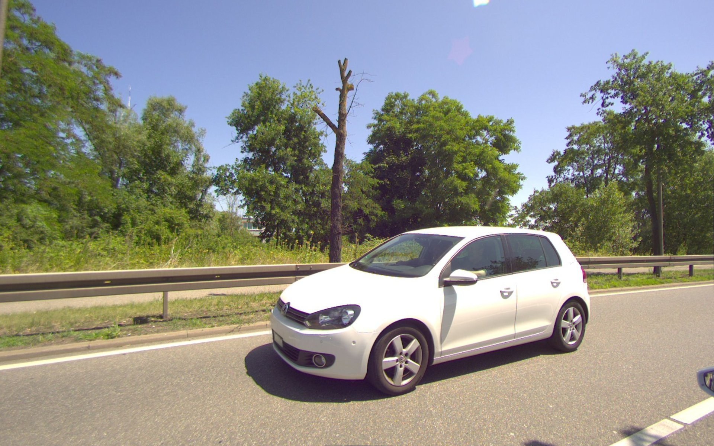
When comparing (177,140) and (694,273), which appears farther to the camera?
(177,140)

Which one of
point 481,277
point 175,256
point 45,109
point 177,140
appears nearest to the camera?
point 481,277

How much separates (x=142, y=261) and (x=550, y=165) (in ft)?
131

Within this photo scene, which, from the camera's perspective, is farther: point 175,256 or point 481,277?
point 175,256

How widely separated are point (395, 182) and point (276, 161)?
8165 millimetres

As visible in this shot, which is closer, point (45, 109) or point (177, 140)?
point (45, 109)

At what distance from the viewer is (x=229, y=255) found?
11.8m

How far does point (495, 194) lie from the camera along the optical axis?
2467cm

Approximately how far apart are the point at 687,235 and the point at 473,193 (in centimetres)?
1347

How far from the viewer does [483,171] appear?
89.9 feet

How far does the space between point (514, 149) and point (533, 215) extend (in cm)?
1090

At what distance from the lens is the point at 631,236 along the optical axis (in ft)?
82.2

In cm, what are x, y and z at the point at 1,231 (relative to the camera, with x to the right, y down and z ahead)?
(-1084, 17, 1108)

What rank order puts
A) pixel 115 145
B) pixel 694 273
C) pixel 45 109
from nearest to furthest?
pixel 694 273, pixel 45 109, pixel 115 145

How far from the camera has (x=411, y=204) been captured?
23.1 metres

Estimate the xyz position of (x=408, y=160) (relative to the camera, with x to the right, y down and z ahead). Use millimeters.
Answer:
(3284, -4245, 24852)

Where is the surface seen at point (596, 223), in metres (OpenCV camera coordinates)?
(14.62, -0.13, 22.63)

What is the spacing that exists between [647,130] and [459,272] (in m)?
13.1

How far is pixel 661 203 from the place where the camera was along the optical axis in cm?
2232

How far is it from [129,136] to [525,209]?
30.1 meters

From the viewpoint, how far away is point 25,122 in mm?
14547

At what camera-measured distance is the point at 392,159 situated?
2495 cm

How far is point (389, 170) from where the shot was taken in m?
25.2
